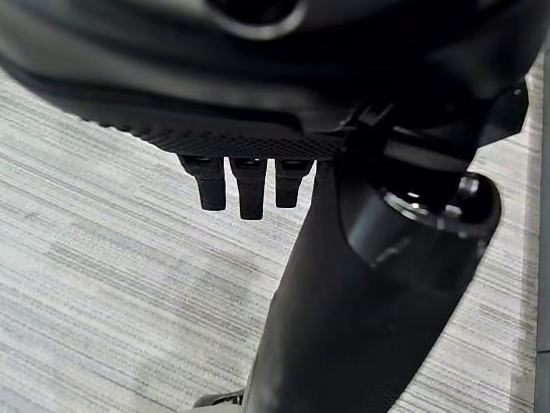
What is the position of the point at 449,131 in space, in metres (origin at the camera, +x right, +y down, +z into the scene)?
(0.039, -0.017, 0.068)

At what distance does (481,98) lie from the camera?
2.39 inches

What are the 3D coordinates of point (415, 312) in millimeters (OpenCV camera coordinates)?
(37, 28, 79)

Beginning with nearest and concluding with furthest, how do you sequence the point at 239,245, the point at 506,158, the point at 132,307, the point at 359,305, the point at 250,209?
the point at 359,305, the point at 250,209, the point at 132,307, the point at 239,245, the point at 506,158

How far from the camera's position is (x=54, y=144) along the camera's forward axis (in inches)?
28.48

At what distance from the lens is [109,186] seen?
690 millimetres

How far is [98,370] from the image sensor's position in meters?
0.522

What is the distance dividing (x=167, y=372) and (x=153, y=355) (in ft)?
0.127

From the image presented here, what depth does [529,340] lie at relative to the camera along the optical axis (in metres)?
0.645

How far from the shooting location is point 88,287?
0.589 metres

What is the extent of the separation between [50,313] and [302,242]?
64.6 cm

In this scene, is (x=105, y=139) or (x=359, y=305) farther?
(x=105, y=139)

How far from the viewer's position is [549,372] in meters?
0.585

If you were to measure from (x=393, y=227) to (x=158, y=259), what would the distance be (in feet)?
2.044

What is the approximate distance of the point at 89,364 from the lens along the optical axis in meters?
0.528

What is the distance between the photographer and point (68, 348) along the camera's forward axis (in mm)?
538

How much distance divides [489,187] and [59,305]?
0.691m

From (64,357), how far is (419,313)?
25.29 inches

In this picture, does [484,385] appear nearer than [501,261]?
Yes

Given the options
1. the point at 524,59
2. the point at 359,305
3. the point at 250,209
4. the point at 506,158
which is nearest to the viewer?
the point at 524,59

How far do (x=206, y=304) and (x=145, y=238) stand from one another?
0.623ft

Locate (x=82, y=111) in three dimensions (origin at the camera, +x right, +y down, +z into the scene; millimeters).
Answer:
(-40, -20, 65)

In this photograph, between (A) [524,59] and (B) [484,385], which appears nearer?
(A) [524,59]
